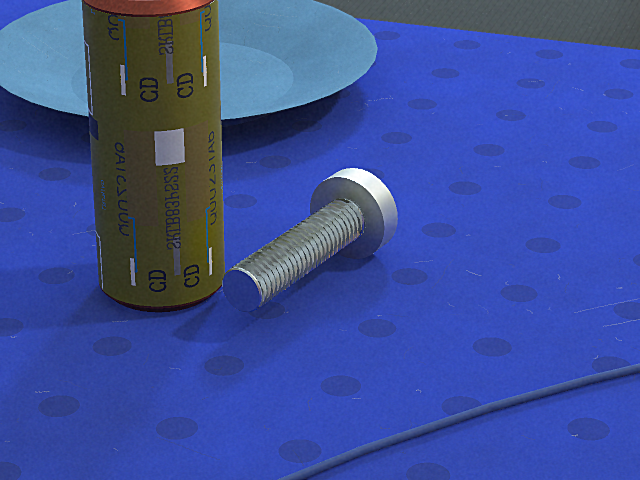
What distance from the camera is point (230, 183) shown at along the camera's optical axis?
848 millimetres

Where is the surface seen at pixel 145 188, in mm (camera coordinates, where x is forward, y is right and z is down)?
(704, -69, -20)

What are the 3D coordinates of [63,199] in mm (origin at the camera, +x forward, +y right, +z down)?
(832, -120, -19)

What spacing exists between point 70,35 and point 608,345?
0.414m

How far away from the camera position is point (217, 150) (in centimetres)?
71.7

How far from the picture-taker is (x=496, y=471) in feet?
2.065

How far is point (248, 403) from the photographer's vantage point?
67.0 cm

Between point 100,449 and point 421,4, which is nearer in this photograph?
point 100,449

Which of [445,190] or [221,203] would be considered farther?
[445,190]

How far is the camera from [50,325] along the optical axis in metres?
0.724

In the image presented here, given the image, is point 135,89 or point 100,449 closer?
point 100,449

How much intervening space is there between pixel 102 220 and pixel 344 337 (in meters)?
0.109

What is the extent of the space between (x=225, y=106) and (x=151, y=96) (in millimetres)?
238

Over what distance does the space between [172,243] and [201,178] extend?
0.095 feet

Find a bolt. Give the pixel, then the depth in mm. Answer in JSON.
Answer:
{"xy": [331, 229], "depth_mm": 746}

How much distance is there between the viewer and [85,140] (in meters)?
0.894

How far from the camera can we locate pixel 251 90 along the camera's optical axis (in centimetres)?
94.5

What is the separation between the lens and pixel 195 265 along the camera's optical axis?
72.5 cm
